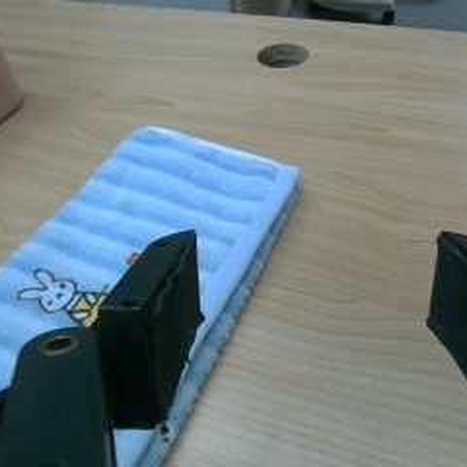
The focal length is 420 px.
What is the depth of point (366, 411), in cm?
18.1
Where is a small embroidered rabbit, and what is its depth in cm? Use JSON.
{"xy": [57, 296], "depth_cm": 20.9}
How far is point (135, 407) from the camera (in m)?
0.072
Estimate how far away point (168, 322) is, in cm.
7.6
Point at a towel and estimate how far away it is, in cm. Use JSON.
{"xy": [176, 183], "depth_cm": 25.8}
